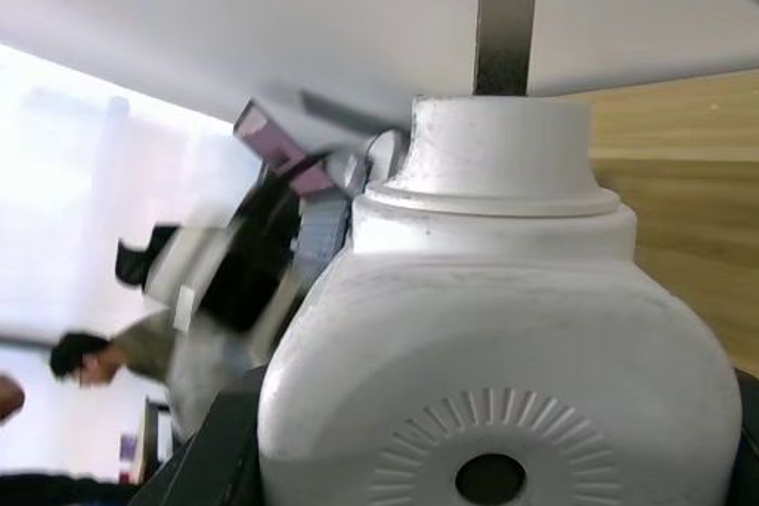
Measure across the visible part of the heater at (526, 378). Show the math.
Physical size ≈ 5.5 cm
Opposite edges: (265, 378), (734, 378)
Size in pixels = 734 - 265 = 469 px
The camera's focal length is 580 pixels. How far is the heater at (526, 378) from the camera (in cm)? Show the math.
Depth = focal length · physical size / size in pixels = 580 · 5.5 / 469 = 6.8 cm
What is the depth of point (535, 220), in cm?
6.5
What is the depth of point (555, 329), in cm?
6.3
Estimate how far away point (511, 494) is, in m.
0.07
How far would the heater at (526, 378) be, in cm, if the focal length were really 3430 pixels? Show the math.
Depth = focal length · physical size / size in pixels = 3430 · 5.5 / 469 = 40.2 cm
